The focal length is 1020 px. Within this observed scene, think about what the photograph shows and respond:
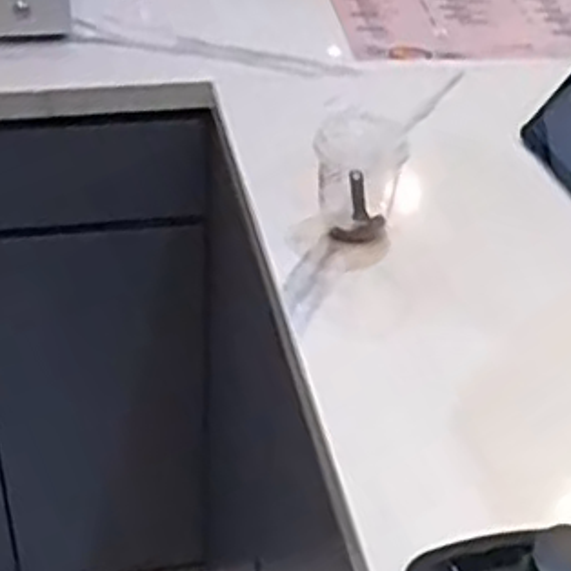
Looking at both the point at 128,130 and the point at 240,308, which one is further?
the point at 240,308

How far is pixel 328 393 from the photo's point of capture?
87.1cm

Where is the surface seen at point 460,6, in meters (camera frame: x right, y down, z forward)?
(0.236, -0.376, 1.376)

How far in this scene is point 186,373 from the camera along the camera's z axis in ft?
4.86

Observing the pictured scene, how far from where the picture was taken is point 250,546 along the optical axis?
169.8 cm

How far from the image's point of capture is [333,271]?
93.4 centimetres

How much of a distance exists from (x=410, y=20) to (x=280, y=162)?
33.5 centimetres

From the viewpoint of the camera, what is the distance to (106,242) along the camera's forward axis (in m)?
1.30

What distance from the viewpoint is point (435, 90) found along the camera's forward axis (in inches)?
47.29

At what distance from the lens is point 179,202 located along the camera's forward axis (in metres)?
1.27

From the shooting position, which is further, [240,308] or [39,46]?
[240,308]

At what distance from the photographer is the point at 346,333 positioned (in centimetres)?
89.3

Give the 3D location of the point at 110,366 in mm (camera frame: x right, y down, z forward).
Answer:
(-247, 114, 1445)

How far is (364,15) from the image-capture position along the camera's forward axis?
1.38m

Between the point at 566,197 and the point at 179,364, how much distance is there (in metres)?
0.65

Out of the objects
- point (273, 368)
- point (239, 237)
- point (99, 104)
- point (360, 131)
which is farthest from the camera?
point (273, 368)

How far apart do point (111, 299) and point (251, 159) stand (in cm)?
32.3

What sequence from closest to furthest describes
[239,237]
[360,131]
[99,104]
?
[360,131] < [99,104] < [239,237]

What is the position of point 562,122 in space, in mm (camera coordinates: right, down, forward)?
(293, -172, 1079)

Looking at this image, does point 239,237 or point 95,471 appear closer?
point 239,237

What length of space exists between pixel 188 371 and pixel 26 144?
44.4 centimetres

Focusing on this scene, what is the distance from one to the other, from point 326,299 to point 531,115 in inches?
14.40

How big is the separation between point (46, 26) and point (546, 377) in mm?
741
